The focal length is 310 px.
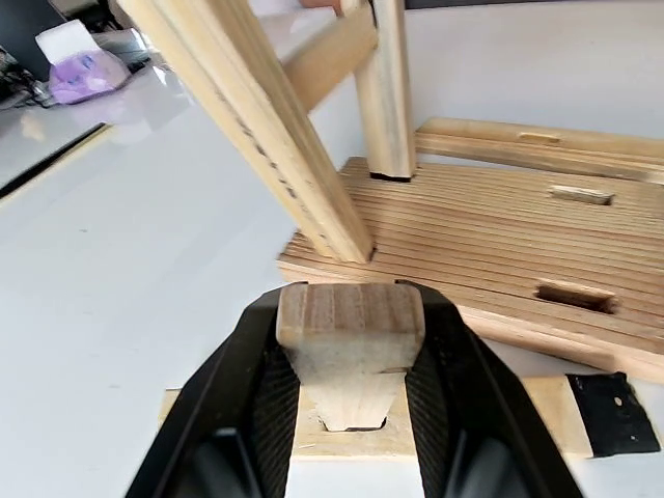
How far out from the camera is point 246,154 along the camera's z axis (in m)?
0.146

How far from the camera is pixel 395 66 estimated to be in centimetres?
20.6

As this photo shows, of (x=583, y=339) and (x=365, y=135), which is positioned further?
(x=365, y=135)

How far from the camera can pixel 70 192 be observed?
391 millimetres

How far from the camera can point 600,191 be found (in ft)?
0.699

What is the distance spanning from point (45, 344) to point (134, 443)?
13.1cm

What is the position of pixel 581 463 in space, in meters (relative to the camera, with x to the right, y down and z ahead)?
(0.108, 0.088, 0.141)

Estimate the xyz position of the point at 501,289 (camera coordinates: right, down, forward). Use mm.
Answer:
(90, 12, 179)

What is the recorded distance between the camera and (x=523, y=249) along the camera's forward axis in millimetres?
194

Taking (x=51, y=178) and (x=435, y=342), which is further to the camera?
(x=51, y=178)

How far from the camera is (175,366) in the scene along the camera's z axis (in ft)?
0.687

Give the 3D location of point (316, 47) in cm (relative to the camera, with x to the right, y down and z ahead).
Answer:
(-1.3, -11.2, 16.0)

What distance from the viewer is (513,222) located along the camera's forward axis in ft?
0.686

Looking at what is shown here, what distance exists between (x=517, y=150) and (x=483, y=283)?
5.95 inches

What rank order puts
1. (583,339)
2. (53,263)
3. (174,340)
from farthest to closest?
(53,263)
(174,340)
(583,339)

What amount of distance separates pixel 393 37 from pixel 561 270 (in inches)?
6.81

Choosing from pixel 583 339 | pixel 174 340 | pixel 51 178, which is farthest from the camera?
pixel 51 178

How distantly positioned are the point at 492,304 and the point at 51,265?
0.388 meters

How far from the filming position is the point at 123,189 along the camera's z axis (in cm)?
37.2

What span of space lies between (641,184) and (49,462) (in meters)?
0.414

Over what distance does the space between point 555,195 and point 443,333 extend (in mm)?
210

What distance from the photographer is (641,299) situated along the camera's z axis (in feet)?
0.527

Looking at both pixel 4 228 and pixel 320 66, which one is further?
pixel 4 228
